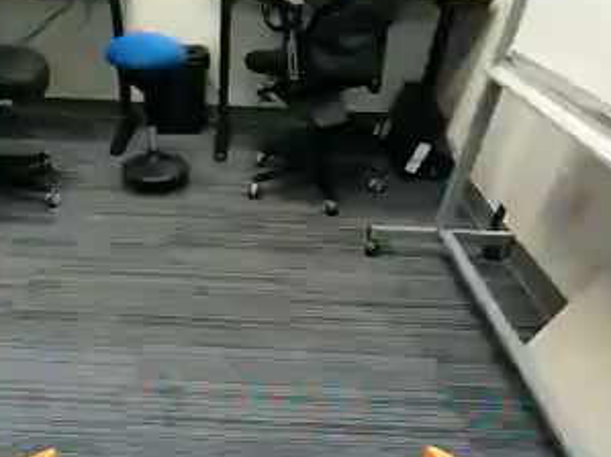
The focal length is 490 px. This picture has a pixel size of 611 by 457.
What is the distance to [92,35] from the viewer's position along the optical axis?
291.9 centimetres

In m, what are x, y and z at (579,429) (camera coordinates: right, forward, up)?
(0.690, 1.253, -0.508)

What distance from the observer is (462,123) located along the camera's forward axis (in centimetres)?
271.6

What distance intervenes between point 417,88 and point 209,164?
1.233m

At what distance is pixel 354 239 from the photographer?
2.126 m

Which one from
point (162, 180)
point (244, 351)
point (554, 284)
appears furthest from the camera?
point (162, 180)

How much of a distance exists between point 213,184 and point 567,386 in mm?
1708

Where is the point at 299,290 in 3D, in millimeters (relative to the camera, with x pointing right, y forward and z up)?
(-24, 1756, -220)

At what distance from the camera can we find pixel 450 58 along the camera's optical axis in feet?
9.762

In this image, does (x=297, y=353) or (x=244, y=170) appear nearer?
(x=297, y=353)

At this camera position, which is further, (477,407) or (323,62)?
(323,62)

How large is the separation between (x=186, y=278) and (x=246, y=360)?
1.537 ft

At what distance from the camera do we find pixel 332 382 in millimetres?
1379

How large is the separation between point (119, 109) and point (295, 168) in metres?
1.293

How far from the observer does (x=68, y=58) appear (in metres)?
2.948

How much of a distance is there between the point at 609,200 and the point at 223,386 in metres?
1.247

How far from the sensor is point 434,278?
1932 mm

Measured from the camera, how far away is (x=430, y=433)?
1.263 meters

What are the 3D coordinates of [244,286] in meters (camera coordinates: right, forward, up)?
(-0.220, 1.735, -0.203)

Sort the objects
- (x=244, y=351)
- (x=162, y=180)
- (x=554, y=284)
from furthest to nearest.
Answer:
(x=162, y=180)
(x=554, y=284)
(x=244, y=351)

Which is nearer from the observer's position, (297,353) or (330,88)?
(297,353)

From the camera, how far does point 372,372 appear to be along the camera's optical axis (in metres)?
1.435

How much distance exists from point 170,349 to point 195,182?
119.7 cm
